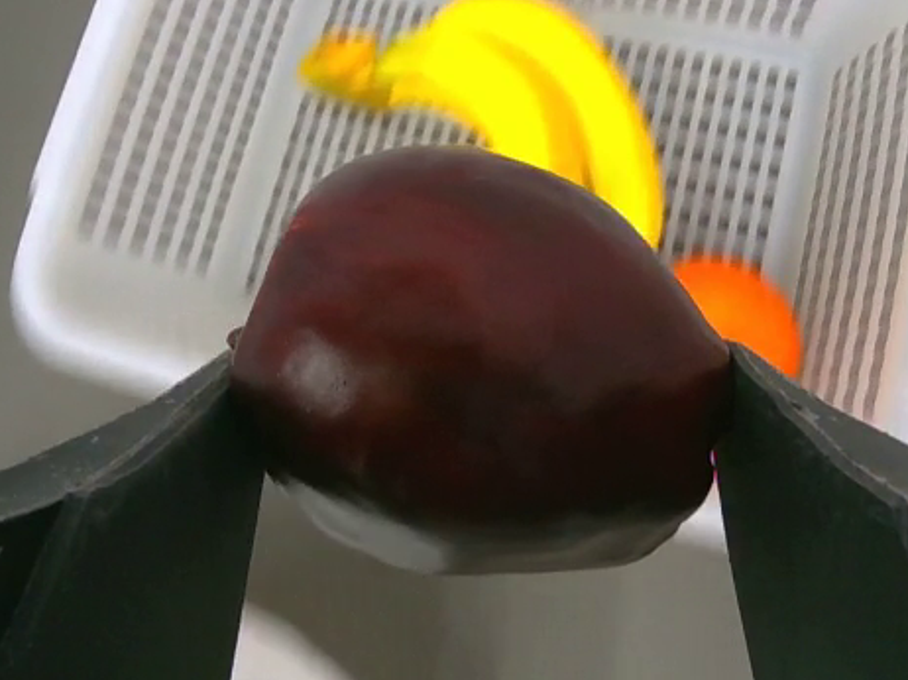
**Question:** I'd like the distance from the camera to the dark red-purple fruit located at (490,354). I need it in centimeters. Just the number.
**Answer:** 10.6

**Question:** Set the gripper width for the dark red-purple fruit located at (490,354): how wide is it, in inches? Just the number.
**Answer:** 3.1

